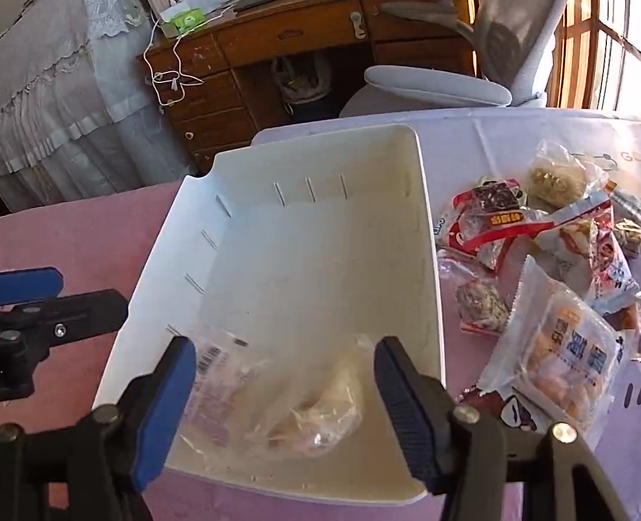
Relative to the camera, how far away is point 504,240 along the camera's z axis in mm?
312

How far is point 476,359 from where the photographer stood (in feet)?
0.872

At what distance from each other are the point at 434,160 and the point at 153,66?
1140 mm

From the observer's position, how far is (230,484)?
17.0cm

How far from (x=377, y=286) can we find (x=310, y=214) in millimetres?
125

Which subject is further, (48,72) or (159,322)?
(48,72)

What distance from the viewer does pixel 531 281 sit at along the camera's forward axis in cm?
24.0

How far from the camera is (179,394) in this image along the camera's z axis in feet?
0.318

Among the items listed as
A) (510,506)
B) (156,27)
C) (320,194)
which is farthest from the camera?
(156,27)

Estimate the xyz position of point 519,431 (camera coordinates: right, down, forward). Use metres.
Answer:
(0.053, 0.044, 0.075)

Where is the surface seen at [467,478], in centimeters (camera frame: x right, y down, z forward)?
(3.0, 4.4, 5.8)

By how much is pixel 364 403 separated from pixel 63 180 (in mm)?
1817

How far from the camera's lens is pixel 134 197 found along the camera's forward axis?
780 millimetres

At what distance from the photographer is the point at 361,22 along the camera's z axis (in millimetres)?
907

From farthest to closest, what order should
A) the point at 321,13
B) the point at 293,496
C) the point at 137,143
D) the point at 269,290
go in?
1. the point at 137,143
2. the point at 321,13
3. the point at 269,290
4. the point at 293,496

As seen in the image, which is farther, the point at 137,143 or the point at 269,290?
the point at 137,143

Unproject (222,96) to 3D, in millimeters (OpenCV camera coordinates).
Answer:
(-350, -605, 1188)

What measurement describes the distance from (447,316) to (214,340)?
0.214m

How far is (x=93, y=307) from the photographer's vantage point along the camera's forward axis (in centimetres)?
12.6

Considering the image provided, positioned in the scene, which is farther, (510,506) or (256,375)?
(256,375)

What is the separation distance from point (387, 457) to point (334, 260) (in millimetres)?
196

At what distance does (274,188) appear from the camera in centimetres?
40.8

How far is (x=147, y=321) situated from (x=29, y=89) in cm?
168.9
